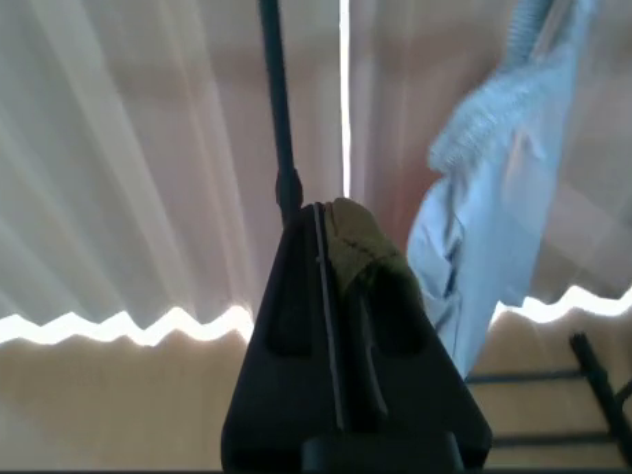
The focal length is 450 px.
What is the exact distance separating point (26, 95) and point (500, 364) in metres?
1.225

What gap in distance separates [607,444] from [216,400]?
0.961m

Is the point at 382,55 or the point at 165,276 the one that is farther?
the point at 165,276

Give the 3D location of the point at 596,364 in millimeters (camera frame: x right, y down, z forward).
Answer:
(725, 331, 1187)

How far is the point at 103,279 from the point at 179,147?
47.9 cm

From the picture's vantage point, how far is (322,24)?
656 millimetres

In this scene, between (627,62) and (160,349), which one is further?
(160,349)

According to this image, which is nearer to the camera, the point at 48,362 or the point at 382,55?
the point at 382,55

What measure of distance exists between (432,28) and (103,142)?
22.60 inches

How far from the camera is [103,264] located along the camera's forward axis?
103.0 cm

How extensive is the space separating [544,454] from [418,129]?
0.833 metres

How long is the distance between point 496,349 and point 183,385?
0.861 meters

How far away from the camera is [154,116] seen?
73.8cm

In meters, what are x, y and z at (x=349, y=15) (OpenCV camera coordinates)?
(0.047, -0.321, 0.650)

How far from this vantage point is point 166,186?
857 millimetres

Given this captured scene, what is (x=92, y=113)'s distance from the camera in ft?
2.386

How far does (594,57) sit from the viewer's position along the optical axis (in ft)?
2.359

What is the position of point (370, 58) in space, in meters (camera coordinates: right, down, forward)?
(0.082, -0.278, 0.700)

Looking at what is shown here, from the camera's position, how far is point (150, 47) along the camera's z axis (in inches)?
25.70

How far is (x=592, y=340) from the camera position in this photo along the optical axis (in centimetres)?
124.3

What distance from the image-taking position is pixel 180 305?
3.858ft
